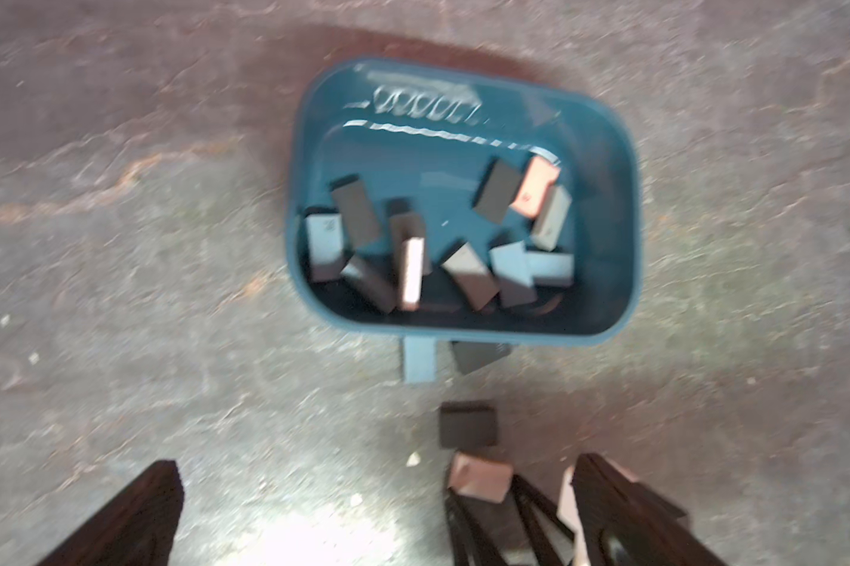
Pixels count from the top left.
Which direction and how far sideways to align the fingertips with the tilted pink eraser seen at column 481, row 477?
7.8 cm to the right

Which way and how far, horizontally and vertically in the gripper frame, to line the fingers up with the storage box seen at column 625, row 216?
18.1 cm to the right / 2.4 cm down

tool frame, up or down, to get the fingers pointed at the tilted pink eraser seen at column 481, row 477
down

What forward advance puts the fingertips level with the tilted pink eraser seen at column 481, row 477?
13.4 cm

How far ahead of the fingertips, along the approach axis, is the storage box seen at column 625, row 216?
20.9 cm

